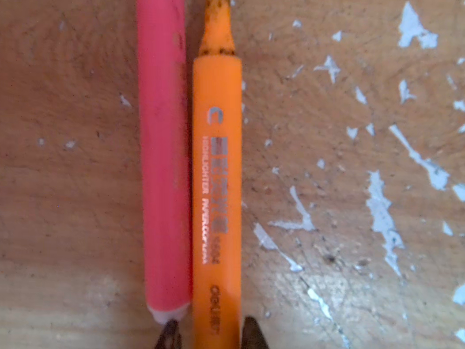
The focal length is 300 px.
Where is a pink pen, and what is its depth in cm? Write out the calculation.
Location: (161, 45)
Edges: (140, 117), (187, 116)
Size in the image = √((187 - 140)² + (117 - 116)²) = 47 px
Actual size ≈ 1.5 cm
Distance = focal length × actual size / size in the image = 300 × 1.5 / 47 = 9.6 cm
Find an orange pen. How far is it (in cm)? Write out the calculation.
Location: (217, 67)
Edges: (193, 177), (241, 177)
Size in the image = 241 - 193 = 48 px
Actual size ≈ 1.5 cm
Distance = focal length × actual size / size in the image = 300 × 1.5 / 48 = 9.4 cm
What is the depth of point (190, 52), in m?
0.102
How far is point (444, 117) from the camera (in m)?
0.107
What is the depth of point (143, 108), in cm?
9.2
